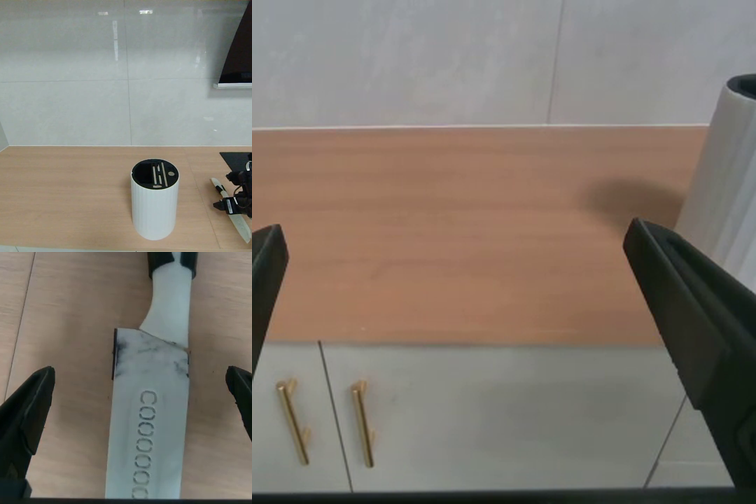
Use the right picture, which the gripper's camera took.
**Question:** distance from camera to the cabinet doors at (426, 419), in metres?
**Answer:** 0.543

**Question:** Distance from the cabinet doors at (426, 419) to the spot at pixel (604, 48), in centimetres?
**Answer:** 75.8

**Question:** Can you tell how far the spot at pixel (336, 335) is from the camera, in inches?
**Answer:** 16.7

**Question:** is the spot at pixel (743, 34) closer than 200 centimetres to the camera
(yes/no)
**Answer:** yes

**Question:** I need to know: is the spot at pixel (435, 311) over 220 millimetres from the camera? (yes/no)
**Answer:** yes

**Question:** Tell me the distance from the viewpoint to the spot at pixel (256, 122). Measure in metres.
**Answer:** 0.895

